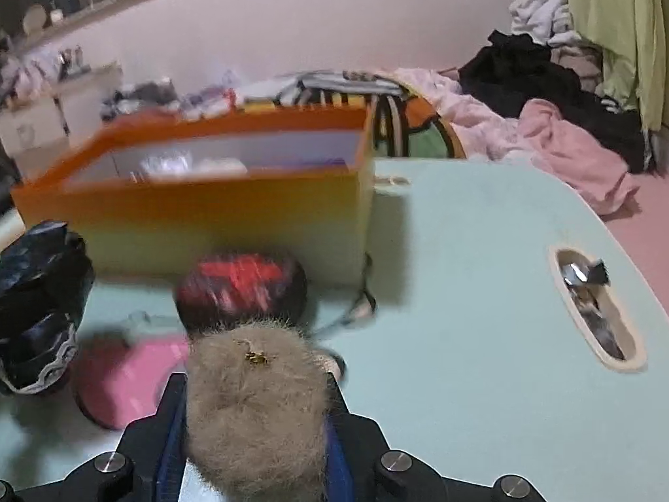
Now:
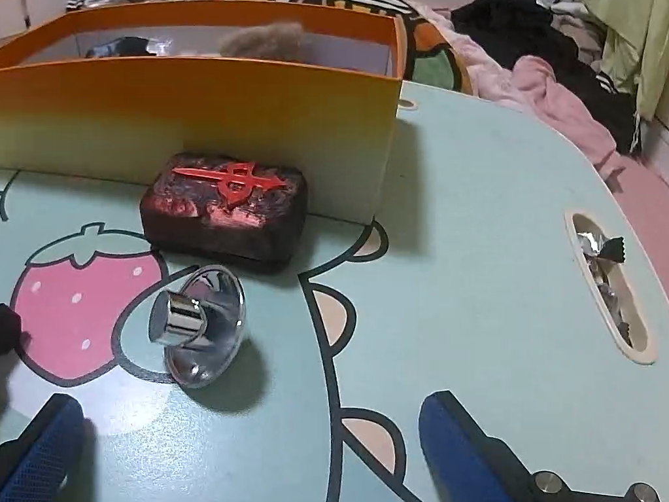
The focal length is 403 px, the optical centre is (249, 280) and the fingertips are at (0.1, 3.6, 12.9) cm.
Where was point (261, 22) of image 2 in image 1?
[262, 131]
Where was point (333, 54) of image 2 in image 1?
[317, 154]
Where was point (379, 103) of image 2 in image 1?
[346, 195]
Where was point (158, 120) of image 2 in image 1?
[183, 226]
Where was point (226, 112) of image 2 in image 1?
[230, 219]
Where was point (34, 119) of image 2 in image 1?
[88, 229]
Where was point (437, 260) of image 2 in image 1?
[418, 310]
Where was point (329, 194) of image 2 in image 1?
[320, 270]
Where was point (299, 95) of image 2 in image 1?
[284, 198]
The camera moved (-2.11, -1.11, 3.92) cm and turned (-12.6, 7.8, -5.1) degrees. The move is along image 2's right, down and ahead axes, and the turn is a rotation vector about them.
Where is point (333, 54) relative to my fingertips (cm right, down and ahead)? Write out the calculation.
In image 1: (317, 154)
Lens distortion: too large to triangulate
Estimated depth ≈ 22.1 cm
Right of the camera ≈ 5.2 cm
Down from the camera ≈ -14.2 cm
Offset = (right, down, depth) - fingertips = (5.2, -14.2, 22.1) - (0.1, 3.6, 12.9) = (5.1, -17.8, 9.2) cm
If I closed now, would that point be between the fingertips? no
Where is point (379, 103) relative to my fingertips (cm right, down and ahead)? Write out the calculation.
In image 1: (346, 195)
Lens distortion: too large to triangulate
Estimated depth ≈ 12.5 cm
Right of the camera ≈ 4.5 cm
Down from the camera ≈ -6.1 cm
Offset = (right, down, depth) - fingertips = (4.5, -6.1, 12.5) - (0.1, 3.6, 12.9) = (4.4, -9.7, -0.4) cm
If I closed now, would that point be between the fingertips? no
